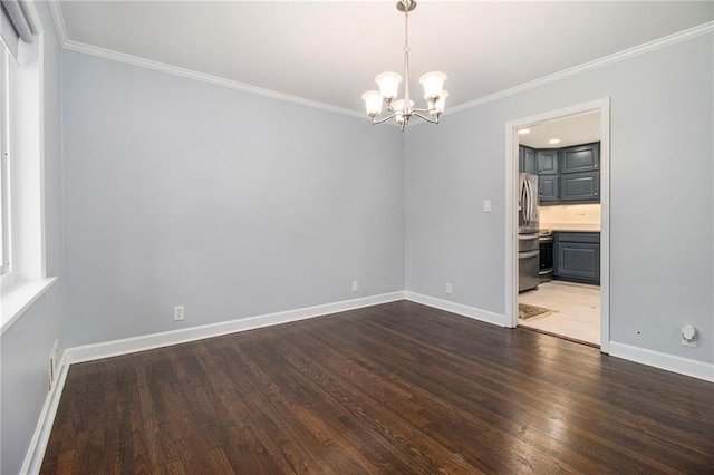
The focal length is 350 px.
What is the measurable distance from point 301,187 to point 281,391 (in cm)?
221

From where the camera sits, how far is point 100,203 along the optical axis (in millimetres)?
2748

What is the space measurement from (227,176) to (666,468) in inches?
140

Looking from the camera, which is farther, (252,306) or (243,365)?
(252,306)

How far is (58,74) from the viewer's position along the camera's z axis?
8.16 feet

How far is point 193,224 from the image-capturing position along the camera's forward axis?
315 cm

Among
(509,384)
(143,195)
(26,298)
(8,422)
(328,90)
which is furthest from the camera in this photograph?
(328,90)

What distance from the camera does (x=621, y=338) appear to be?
9.27 feet

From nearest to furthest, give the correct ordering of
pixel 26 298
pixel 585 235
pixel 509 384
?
pixel 26 298, pixel 509 384, pixel 585 235

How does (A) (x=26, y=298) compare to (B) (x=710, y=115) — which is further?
(B) (x=710, y=115)

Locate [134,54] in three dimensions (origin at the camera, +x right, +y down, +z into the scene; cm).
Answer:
(-178, -147, 277)

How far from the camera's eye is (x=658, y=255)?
2625mm

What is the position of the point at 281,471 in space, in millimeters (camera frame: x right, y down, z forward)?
(-340, 1055, 1561)

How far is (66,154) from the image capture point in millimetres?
2602

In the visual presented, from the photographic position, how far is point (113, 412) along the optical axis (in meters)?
2.03

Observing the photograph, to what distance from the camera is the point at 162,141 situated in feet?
9.80

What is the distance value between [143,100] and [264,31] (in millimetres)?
1283

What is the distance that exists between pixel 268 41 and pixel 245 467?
268 centimetres

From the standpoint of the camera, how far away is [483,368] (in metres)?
2.62

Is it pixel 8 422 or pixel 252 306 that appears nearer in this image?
pixel 8 422

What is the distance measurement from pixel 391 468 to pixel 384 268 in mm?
3110

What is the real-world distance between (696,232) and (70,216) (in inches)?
181

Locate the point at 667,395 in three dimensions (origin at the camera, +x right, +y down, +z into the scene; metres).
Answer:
(1.99, 1.01, 2.21)
